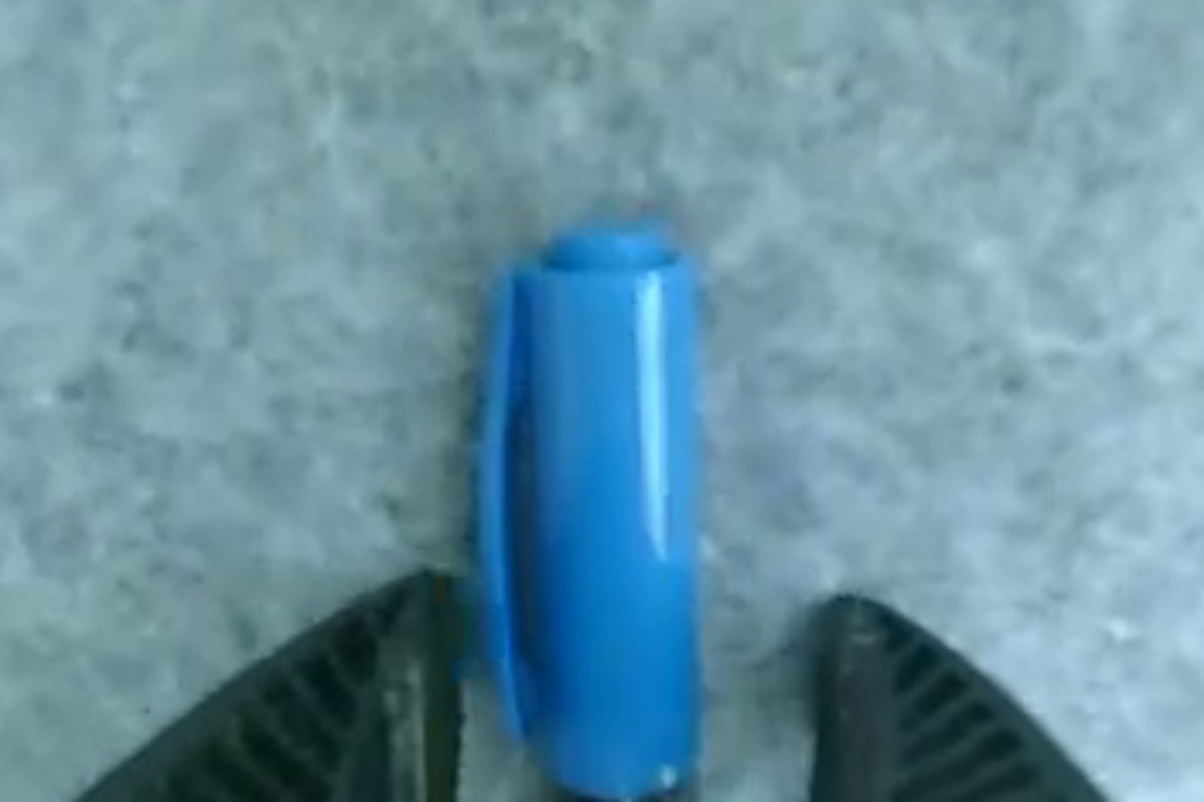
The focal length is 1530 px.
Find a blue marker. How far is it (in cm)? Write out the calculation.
Location: (588, 441)
Edges: (503, 689), (697, 689)
Apparent size = 697 - 503 = 194 px
Real size ~ 1.4 cm
Depth = focal length * real size / apparent size = 1530 * 1.4 / 194 = 11.0 cm
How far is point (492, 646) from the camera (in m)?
0.112
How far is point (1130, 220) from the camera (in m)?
0.112
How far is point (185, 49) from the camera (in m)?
0.111
